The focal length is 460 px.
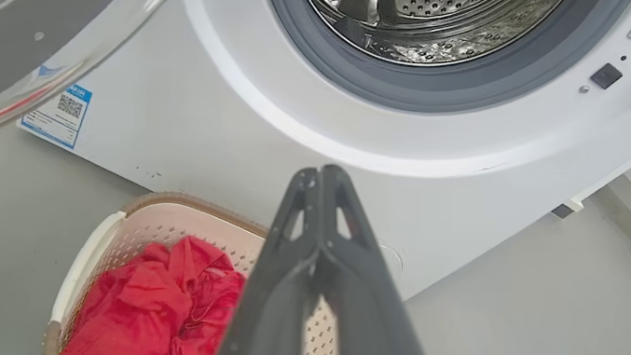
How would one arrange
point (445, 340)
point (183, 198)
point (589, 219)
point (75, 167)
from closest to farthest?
point (183, 198), point (75, 167), point (445, 340), point (589, 219)

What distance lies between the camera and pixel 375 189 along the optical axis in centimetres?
57.1

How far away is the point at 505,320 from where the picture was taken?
3.083 feet

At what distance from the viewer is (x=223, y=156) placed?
56.5cm

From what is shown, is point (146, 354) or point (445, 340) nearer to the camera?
point (146, 354)

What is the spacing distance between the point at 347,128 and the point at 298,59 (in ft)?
0.328

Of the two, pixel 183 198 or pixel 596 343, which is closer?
pixel 183 198

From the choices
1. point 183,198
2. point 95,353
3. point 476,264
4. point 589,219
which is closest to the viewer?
point 95,353

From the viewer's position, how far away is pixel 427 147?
1.757ft

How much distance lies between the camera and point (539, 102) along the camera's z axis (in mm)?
479

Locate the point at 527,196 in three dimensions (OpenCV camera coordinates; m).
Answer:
(0.254, 0.022, 0.546)

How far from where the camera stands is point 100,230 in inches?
16.32

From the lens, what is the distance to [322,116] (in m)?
0.525

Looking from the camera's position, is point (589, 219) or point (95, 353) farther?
point (589, 219)

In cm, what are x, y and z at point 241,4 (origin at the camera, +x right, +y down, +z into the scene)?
(-7.4, -17.3, 44.9)

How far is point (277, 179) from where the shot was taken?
1.897 feet

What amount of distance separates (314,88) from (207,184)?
0.669 feet

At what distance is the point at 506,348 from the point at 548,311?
0.735ft

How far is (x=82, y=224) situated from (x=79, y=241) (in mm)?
27

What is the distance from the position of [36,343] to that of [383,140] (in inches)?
16.83

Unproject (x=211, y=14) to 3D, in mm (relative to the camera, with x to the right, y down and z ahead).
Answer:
(-107, -166, 460)

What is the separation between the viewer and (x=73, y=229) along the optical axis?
0.572 metres

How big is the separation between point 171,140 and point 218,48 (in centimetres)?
14.1
